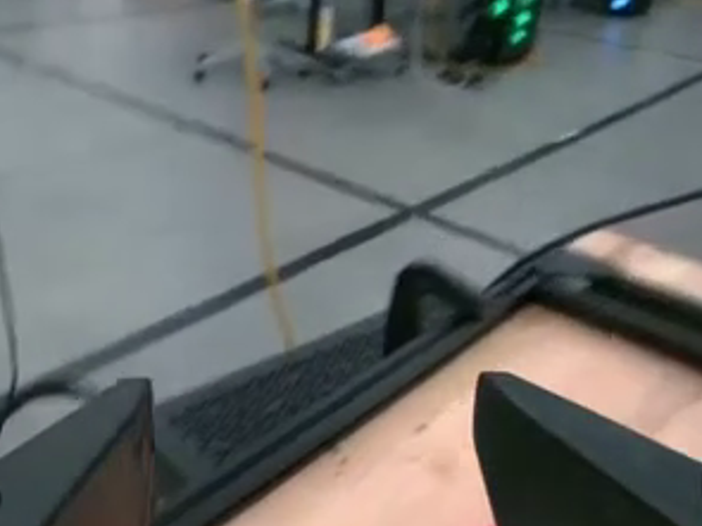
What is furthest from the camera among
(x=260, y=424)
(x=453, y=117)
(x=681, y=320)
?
(x=453, y=117)

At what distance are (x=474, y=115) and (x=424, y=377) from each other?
11.301 feet

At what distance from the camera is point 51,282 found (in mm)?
2167

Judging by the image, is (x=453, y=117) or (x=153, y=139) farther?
(x=453, y=117)

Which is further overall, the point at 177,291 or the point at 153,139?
the point at 153,139

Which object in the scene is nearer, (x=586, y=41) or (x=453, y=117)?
(x=453, y=117)

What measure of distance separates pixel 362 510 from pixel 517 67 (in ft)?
14.969

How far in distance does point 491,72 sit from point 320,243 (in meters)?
2.402

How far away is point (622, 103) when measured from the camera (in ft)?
13.731

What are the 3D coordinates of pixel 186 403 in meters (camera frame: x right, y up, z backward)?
(-0.193, -0.164, -0.885)

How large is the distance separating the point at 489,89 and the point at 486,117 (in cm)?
48.1

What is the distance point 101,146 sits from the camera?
10.260ft

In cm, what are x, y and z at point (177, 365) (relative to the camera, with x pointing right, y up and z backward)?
(-43.7, -25.6, -188.7)

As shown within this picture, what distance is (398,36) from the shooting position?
440.9cm

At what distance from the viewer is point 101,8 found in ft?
17.532

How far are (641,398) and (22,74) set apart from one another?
4.067m

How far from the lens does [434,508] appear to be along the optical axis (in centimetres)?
42.5

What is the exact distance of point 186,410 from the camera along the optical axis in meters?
0.877

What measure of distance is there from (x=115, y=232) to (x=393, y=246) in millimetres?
918

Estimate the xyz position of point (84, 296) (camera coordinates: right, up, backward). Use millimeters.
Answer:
(-762, -95, -2121)

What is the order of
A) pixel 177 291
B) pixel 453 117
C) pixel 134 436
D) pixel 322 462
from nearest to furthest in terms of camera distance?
pixel 134 436, pixel 322 462, pixel 177 291, pixel 453 117

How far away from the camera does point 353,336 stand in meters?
1.030

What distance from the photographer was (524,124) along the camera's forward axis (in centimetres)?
377.9
